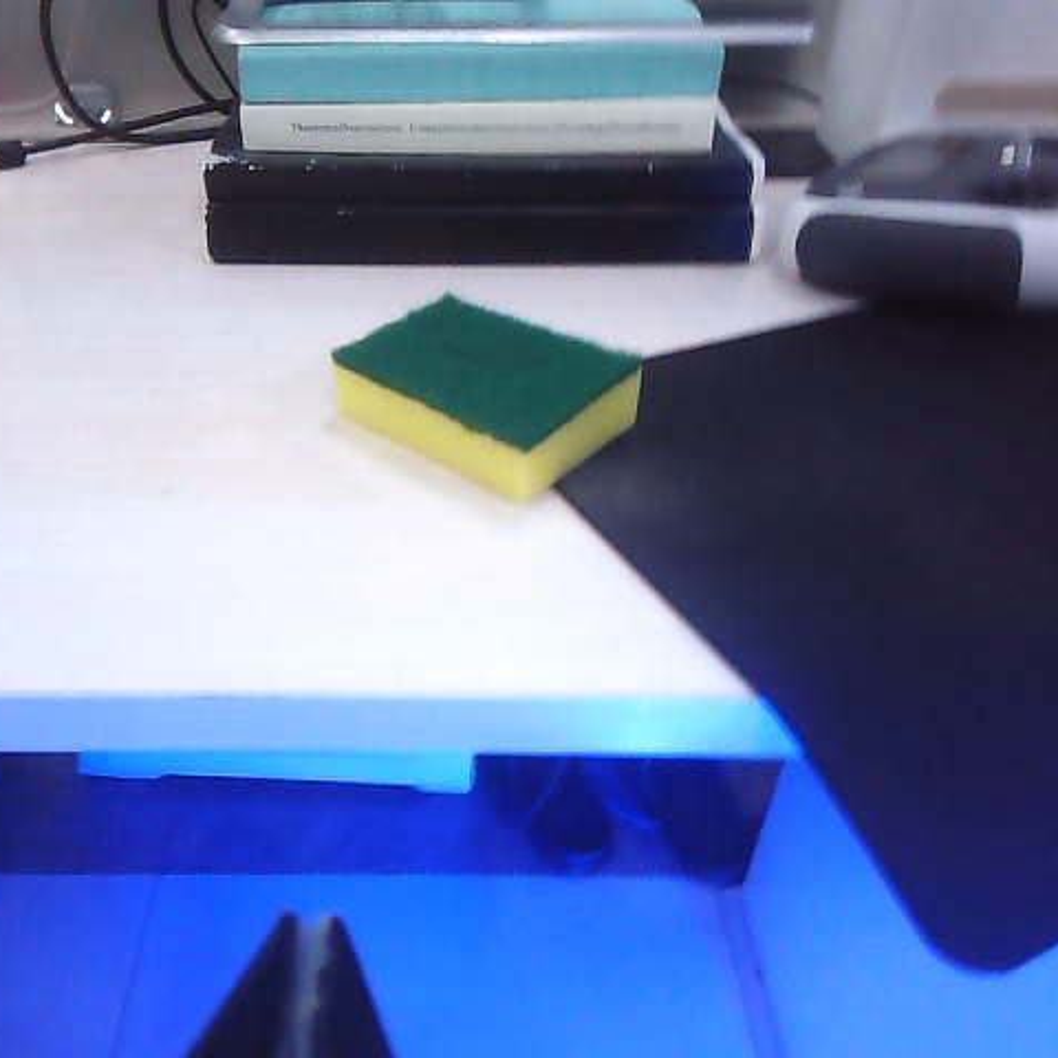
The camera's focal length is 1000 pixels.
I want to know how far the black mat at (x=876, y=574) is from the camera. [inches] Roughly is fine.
13 inches from the camera.
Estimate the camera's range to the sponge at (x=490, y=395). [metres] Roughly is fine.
I'd say 0.37 metres.
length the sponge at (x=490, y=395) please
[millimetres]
Roughly 112 millimetres at its longest.
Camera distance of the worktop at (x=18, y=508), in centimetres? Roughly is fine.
36 centimetres.
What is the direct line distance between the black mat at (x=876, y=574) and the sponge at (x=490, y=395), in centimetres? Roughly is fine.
Estimated: 14 centimetres.
